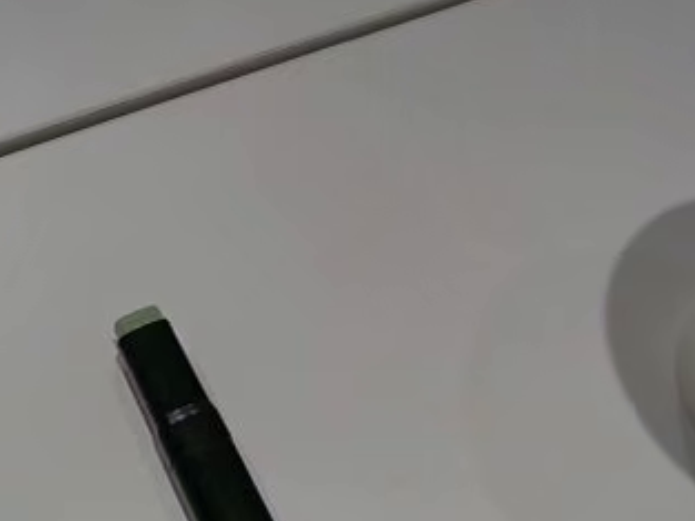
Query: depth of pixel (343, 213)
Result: About 23.8 cm
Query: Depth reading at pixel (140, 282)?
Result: About 22.1 cm
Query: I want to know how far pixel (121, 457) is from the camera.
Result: About 20.1 cm
